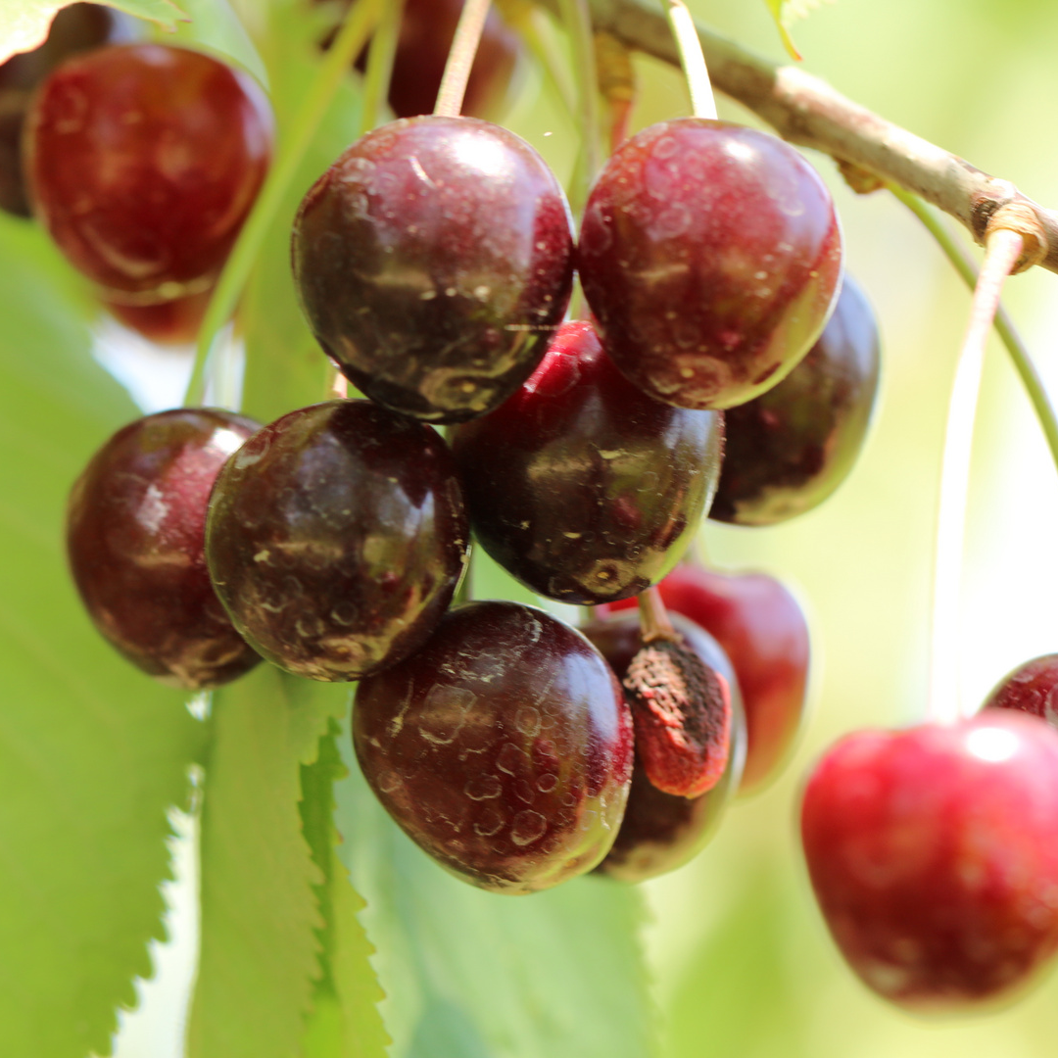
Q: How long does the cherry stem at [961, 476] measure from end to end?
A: 3.6cm
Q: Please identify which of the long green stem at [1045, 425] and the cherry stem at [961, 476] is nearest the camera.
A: the cherry stem
